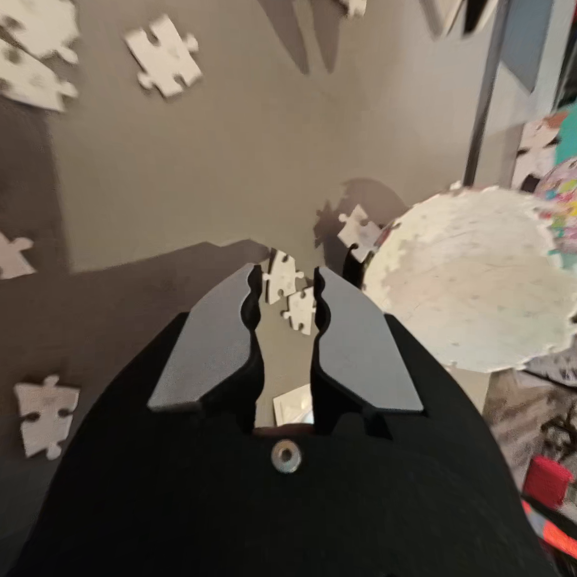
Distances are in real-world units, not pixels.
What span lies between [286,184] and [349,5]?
5.35 inches

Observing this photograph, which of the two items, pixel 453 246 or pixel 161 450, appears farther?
pixel 453 246

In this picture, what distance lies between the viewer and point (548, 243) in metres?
0.16

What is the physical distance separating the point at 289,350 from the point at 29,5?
0.23 meters

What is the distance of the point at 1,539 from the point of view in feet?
0.42

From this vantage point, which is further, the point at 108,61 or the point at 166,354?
the point at 108,61

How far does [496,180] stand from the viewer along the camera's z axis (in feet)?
1.01

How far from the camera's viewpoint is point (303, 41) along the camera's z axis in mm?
166

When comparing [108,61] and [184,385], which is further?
[108,61]

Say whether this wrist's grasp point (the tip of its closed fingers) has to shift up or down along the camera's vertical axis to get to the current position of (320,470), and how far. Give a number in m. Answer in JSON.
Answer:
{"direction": "down", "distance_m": 0.046}

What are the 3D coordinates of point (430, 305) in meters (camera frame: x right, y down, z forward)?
(0.132, 0.015, 0.224)

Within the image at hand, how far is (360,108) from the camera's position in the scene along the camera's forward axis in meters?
0.20

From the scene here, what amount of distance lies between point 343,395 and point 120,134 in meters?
0.16

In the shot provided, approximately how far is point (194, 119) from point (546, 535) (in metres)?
1.93

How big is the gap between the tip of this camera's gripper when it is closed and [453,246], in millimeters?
159

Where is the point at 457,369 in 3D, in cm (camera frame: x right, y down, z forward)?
(23.8, 11.4, 34.0)

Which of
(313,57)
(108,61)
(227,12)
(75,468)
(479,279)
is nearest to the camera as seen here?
(75,468)

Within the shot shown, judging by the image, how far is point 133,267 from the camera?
0.14 meters

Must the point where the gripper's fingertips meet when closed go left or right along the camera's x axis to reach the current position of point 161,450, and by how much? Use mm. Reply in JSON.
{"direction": "left", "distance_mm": 27}

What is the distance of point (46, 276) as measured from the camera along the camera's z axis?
122 millimetres

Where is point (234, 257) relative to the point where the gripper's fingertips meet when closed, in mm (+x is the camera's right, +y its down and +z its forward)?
(-37, -11, 23)

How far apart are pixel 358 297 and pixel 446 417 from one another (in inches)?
1.99

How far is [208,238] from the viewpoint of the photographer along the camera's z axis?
15.6 cm

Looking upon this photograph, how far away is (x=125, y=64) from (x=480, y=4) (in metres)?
0.17

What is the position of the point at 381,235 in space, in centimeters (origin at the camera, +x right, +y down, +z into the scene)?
(6.5, -3.7, 16.8)

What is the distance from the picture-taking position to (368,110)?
0.655 ft

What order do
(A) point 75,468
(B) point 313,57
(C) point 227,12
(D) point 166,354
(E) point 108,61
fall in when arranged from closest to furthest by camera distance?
(A) point 75,468 < (D) point 166,354 < (E) point 108,61 < (C) point 227,12 < (B) point 313,57
